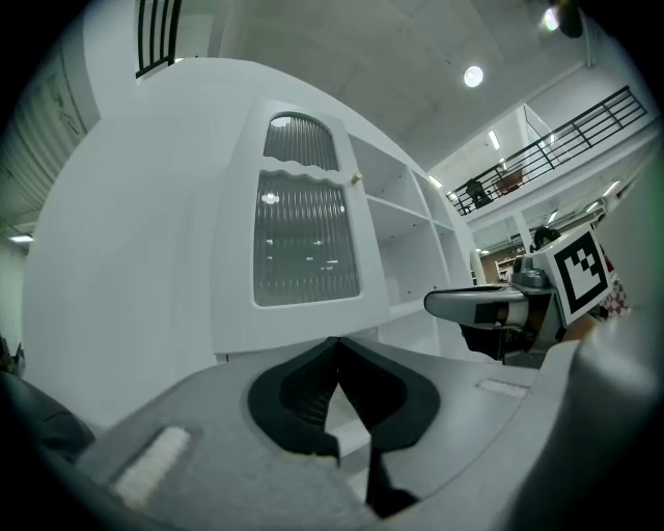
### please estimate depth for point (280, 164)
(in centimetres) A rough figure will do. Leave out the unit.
28

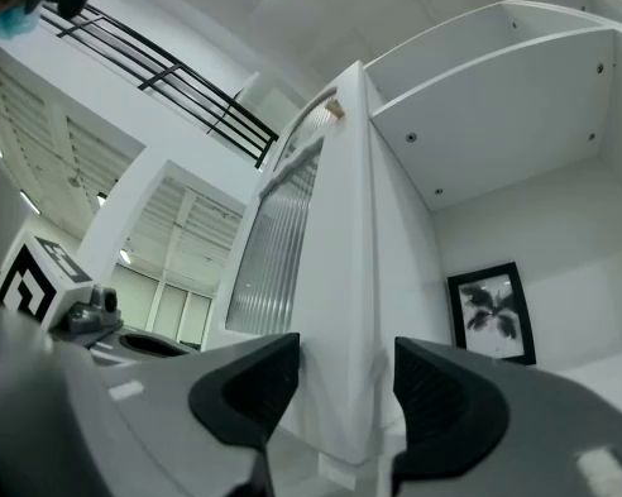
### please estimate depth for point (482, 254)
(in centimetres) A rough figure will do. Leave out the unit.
25

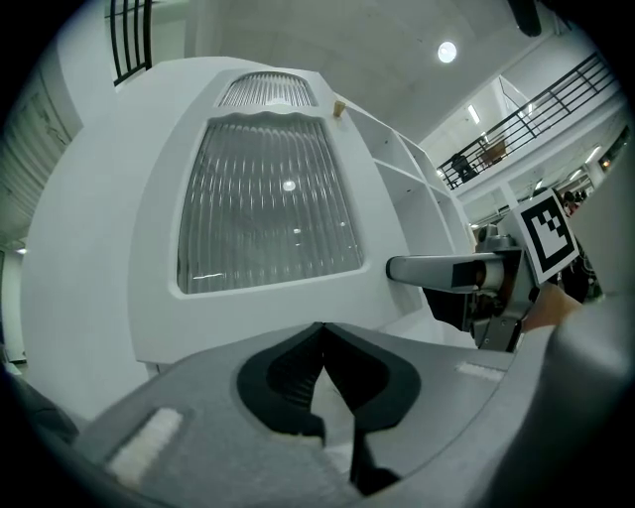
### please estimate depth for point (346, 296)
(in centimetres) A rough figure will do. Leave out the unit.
14

